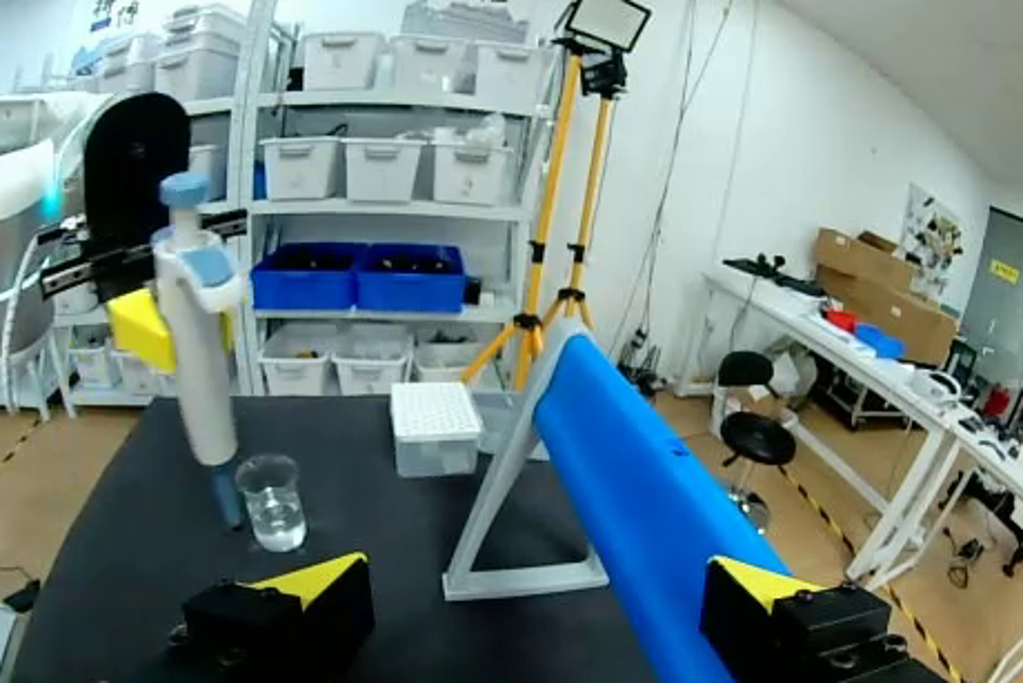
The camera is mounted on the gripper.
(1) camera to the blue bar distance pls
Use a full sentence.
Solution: From the lens, the blue bar is about 19.1 cm away.
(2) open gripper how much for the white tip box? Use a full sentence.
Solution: The real-world width of the white tip box is close to 10.6 cm.
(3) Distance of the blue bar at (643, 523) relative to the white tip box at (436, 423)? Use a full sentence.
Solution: The Euclidean distance from the white tip box to the blue bar measures 40.2 cm.
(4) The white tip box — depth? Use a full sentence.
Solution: In this image, the depth of the white tip box is roughly 55.5 cm.
